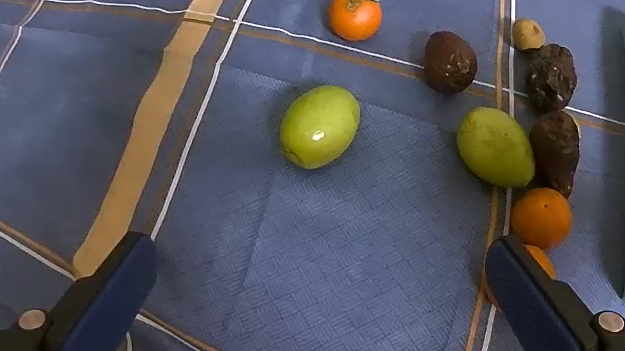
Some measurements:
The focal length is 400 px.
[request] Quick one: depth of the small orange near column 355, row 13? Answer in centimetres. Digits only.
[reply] 24.8
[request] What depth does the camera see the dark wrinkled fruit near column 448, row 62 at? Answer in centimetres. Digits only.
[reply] 22.7
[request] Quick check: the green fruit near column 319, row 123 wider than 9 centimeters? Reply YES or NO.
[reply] NO.
